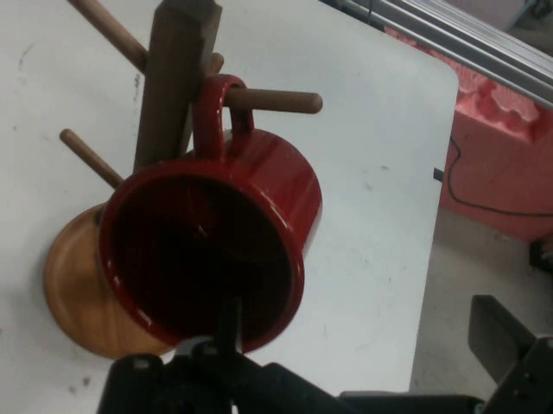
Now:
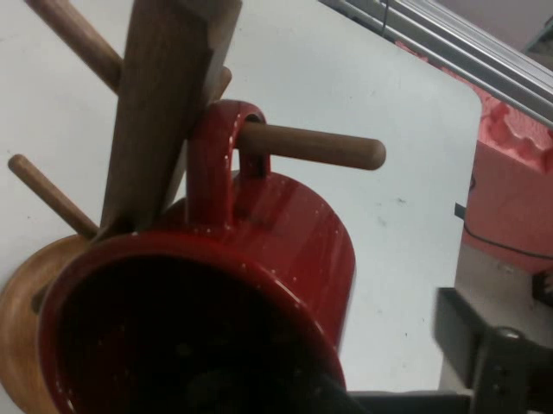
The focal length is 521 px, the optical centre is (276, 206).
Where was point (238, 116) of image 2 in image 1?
[225, 83]
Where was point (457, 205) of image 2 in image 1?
[436, 170]
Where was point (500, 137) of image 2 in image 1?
[488, 111]
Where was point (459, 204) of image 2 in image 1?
[437, 169]
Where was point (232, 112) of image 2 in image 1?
[221, 81]
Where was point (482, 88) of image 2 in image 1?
[467, 66]
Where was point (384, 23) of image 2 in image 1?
[369, 10]
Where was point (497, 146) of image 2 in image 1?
[485, 120]
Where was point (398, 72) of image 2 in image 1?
[381, 54]
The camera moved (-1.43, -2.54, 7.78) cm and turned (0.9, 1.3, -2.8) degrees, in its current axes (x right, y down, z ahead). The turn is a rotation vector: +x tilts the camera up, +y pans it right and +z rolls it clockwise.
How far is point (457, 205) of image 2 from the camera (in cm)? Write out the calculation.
Match in image 1: (436, 170)
Lens distortion: small
Without the rotation = (436, 170) rotated by (-0.9, -1.3, 2.8) degrees = (424, 186)
Disparity in x = 424 - 457 = -33 px
Pixels from centre = 424 - 276 = 148 px
Depth = (focal length · move right - pixels from centre · move ahead) / disparity = (521 · (-1.43) - 148 · 7.78) / (-33) = (-745.03 - 1151.44) / (-33) = -1896.47 / (-33) = 57.5 cm
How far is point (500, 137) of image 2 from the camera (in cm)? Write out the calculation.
Match in image 1: (488, 111)
Lens distortion: small
Without the rotation = (488, 111) rotated by (-0.9, -1.3, 2.8) degrees = (478, 130)
Disparity in x = 478 - 500 = -22 px
Pixels from centre = 478 - 276 = 202 px
Depth = (focal length · move right - pixels from centre · move ahead) / disparity = (521 · (-1.43) - 202 · 7.78) / (-22) = (-745.03 - 1571.56) / (-22) = -2316.59 / (-22) = 105.3 cm
